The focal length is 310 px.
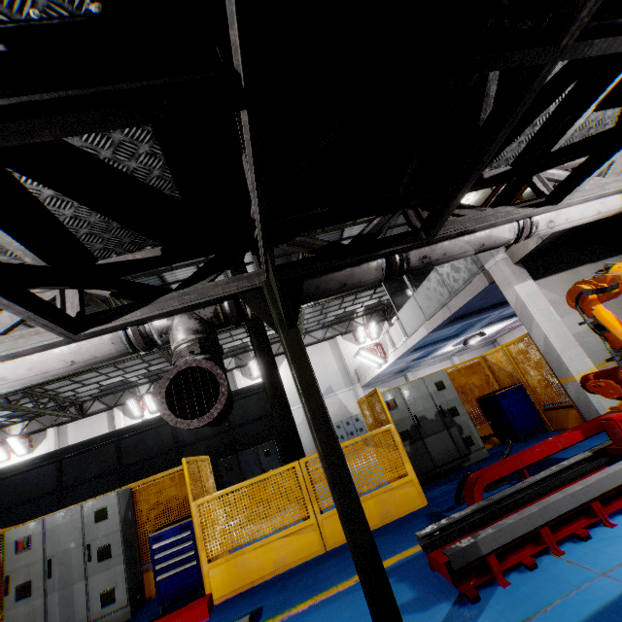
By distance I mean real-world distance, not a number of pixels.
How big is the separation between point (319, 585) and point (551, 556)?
9.41 ft

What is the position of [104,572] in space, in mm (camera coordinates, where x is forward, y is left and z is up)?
(6016, 3995, -5066)

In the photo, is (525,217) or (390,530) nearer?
(525,217)

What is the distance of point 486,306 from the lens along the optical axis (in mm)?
12023

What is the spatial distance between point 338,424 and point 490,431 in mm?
13851

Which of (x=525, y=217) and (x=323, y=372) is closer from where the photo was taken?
(x=525, y=217)

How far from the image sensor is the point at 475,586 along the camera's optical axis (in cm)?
300

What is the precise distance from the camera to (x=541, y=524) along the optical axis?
311 centimetres

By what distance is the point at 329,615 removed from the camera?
3439 mm

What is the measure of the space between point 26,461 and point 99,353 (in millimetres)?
12294

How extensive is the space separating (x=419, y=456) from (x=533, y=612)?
16.4 feet

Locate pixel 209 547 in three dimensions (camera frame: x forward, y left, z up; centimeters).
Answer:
(527, 172, -401)

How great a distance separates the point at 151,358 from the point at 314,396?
61.0ft

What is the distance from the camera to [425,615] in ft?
9.42

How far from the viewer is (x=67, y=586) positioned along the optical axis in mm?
5898

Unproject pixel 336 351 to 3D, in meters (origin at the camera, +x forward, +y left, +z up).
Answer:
(23.81, -1.97, -3.09)

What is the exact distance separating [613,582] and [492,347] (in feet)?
83.7

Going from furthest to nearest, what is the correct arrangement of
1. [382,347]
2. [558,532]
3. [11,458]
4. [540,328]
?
1. [11,458]
2. [382,347]
3. [540,328]
4. [558,532]

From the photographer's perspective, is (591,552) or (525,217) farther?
(525,217)

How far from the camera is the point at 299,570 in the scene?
16.3 feet

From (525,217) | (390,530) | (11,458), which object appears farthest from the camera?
(11,458)

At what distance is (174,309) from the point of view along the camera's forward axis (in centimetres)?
318

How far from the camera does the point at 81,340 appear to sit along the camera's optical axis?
10.3 ft
